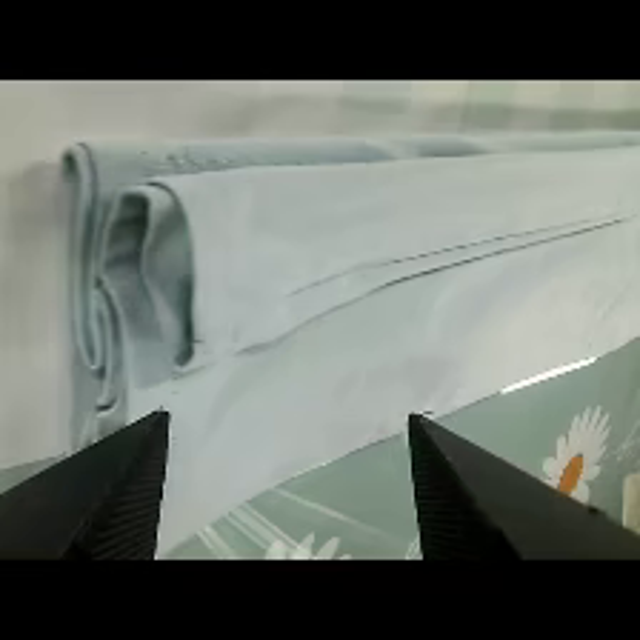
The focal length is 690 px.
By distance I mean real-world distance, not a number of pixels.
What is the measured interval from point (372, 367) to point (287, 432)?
0.178 ft

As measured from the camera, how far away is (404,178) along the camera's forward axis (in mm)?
290

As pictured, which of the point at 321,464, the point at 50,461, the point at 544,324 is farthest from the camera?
the point at 544,324

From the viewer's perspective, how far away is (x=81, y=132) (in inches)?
7.55

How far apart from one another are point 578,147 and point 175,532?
298 mm

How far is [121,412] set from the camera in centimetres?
22.9

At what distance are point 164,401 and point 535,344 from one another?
26.6 cm

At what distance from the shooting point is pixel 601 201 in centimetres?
42.3

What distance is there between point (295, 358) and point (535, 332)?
0.200m

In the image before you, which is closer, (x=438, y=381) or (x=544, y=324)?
(x=438, y=381)

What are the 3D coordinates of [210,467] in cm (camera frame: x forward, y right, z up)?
(26.6, -3.4, -5.3)

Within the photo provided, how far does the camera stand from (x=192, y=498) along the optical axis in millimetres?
265

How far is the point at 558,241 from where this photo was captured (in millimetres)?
402

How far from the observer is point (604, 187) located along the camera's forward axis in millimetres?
419

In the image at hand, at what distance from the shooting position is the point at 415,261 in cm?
31.4

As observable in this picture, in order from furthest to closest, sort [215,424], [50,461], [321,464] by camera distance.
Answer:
1. [321,464]
2. [215,424]
3. [50,461]

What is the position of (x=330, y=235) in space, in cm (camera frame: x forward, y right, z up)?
(26.9, 1.2, 3.7)

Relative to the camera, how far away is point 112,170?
20.2 centimetres

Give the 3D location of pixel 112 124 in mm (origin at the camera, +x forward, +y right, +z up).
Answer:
(197, -53, 59)

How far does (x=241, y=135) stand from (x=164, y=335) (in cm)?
7.2

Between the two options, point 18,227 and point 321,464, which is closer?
point 18,227

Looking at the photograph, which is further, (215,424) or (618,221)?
(618,221)

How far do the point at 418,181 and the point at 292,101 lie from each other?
0.267ft
